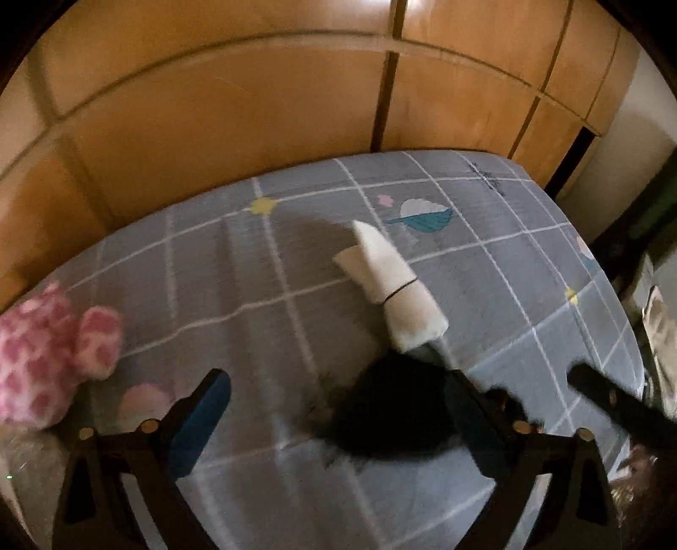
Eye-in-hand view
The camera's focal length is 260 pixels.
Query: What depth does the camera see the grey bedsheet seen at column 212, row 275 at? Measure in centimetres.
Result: Roughly 20.6 cm from the viewpoint.
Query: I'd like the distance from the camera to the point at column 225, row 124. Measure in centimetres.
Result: Roughly 22.0 cm.
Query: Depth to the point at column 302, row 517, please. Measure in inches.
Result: Roughly 4.9 in from the viewpoint.
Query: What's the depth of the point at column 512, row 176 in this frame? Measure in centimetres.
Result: 33.8 cm or so.
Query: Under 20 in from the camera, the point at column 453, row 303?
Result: yes
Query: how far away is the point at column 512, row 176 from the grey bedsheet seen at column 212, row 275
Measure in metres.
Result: It comes to 0.470 m.
